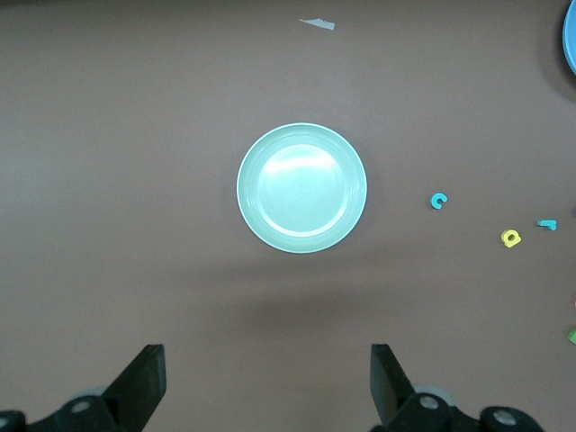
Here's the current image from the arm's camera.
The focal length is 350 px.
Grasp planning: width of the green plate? The breadth of the green plate is about 19.9 centimeters.
